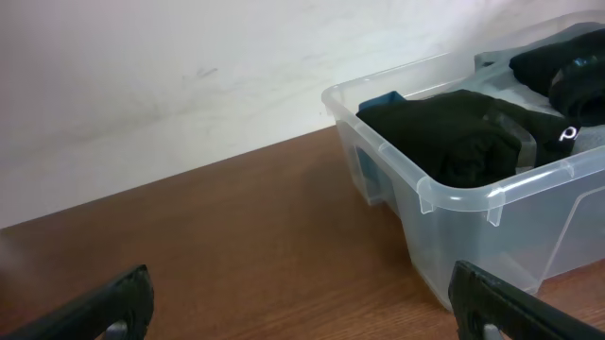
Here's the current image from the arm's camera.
- Tell me how far into the scene the container seen at x=454, y=193 sits, measured from the camera. Answer in m. Number only.
= 0.172
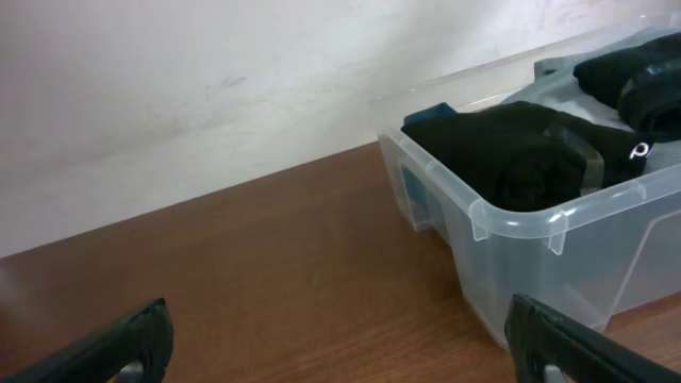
- Tell me how far into the scene the pale wall seen at x=214, y=85 sits, measured from the camera. Answer in m. Number only.
= 0.553
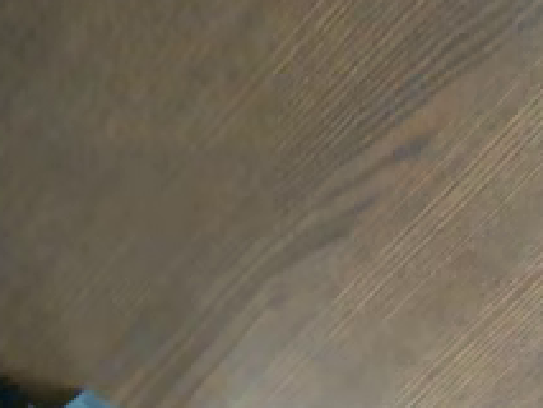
- Tell me how far into the scene the point at x=126, y=376 sits, measured from the camera. Answer in m. Number only.
= 0.405
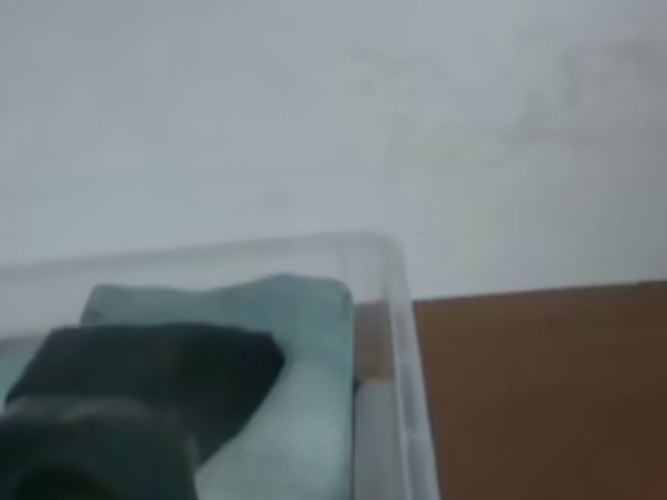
- Tell me how far into the scene the point at x=463, y=160 sits, measured from the camera. Answer in m. Number only.
= 0.607
